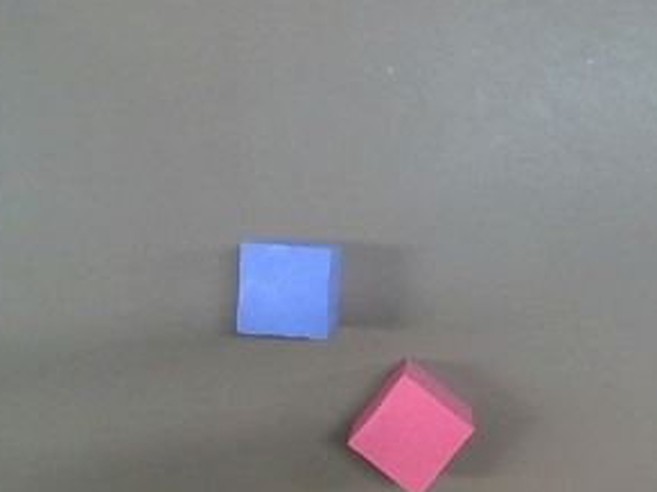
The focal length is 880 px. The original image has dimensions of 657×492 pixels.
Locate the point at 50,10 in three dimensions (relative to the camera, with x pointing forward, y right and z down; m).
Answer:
(0.633, -0.184, -0.158)

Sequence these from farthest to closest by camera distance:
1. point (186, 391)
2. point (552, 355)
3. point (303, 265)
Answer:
point (186, 391)
point (552, 355)
point (303, 265)

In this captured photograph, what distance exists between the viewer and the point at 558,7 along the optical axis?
58.2 centimetres

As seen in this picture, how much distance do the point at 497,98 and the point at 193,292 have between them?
25.1cm

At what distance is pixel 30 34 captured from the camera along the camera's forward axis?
2.089 feet

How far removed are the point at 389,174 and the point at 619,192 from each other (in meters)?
0.160

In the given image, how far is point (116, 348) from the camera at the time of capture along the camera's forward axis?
0.644m

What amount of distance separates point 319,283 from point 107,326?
174mm

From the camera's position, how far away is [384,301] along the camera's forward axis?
2.014 ft

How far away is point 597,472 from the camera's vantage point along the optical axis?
0.600 m

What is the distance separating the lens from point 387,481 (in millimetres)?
623

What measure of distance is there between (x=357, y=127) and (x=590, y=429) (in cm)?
26.8

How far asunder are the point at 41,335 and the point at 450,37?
1.158 ft

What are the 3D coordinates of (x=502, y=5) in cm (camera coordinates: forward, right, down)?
(58.7, 11.8, -16.3)

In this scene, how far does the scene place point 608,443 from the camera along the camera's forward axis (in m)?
0.597

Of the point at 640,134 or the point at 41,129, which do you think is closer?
the point at 640,134

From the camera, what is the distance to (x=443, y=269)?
606mm

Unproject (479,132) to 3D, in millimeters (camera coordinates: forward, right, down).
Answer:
(596, 104, -78)

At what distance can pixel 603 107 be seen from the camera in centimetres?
58.2

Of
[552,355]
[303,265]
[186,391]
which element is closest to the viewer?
[303,265]

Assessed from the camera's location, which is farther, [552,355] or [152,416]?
[152,416]

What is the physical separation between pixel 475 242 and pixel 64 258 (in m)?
0.286
